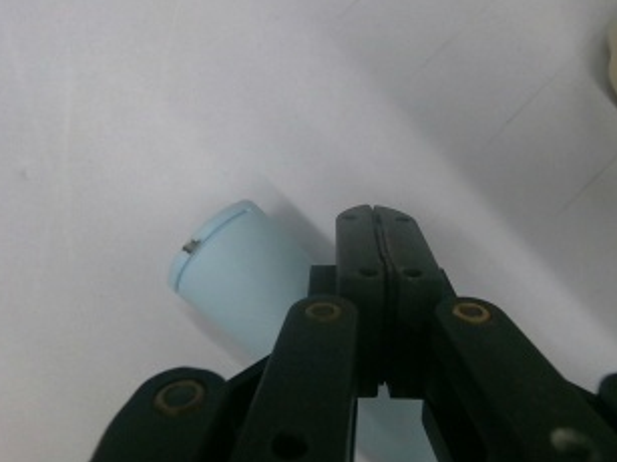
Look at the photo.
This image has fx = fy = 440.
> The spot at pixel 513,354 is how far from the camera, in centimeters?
6.0cm
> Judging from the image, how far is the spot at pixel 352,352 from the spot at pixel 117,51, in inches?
4.9in
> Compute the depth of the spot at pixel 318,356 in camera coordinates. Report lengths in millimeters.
62mm
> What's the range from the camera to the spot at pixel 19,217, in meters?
0.140m
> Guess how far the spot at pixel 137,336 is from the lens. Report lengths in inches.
5.3in
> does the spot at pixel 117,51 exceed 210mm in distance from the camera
no
